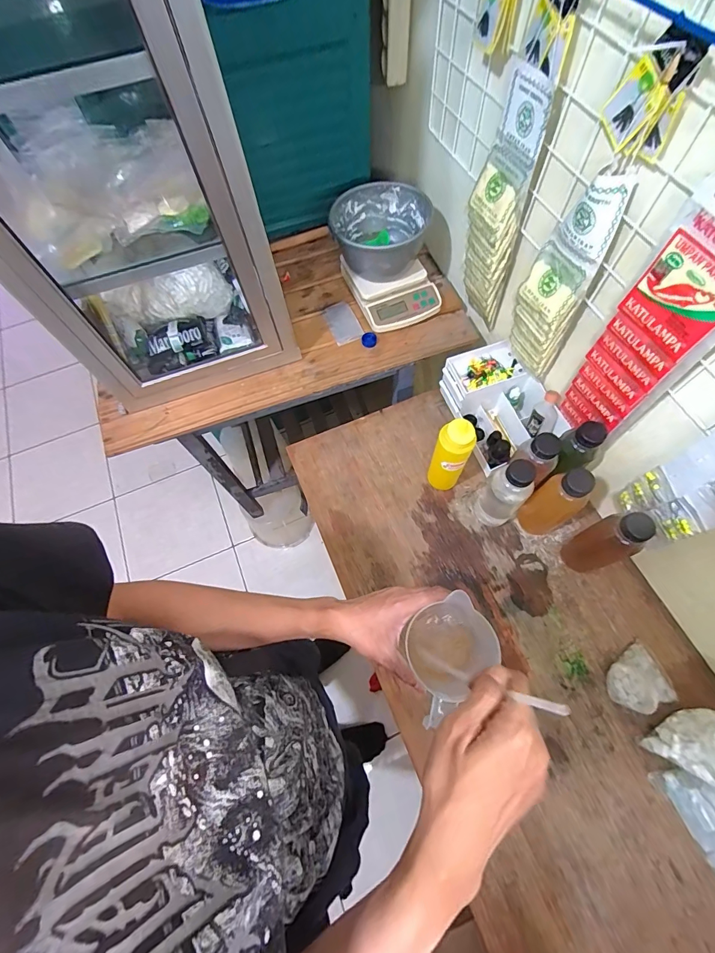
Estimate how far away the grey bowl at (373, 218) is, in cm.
82.3
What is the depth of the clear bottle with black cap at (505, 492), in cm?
67.8
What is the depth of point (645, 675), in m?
0.60
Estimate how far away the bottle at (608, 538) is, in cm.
63.7
